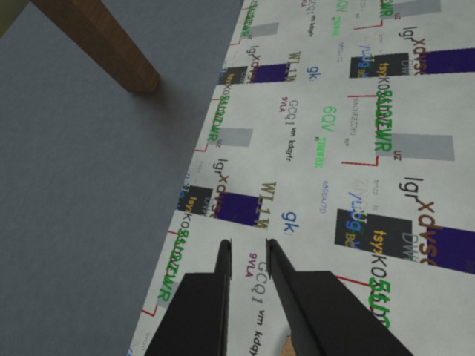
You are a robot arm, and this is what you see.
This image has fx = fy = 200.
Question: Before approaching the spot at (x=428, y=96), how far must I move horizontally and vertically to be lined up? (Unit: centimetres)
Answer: 18.1 cm right and 13.6 cm up

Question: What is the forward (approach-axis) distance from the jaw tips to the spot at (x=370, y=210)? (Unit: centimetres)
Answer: 2.6 cm

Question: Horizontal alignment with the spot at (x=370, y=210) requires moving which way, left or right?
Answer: right

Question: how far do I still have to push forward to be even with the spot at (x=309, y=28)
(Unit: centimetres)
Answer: 13.0 cm

